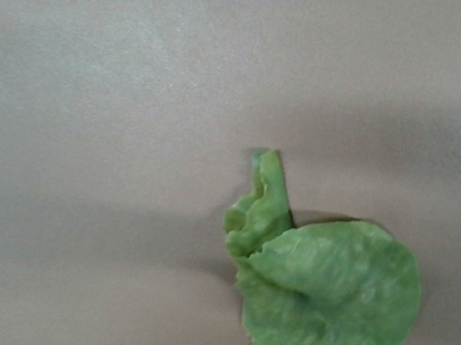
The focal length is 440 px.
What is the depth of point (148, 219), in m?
0.244
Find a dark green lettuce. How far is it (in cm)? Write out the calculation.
Position in the image: (327, 308)
Opposite edges: (238, 292), (397, 241)
Size in pixels = sqrt((397 - 238)^2 + (292 - 241)^2) = 167 px
Actual size: about 8.9 cm
Depth = focal length * actual size / size in pixels = 440 * 8.9 / 167 = 23.4 cm
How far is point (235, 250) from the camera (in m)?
0.225
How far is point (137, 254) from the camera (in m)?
0.250
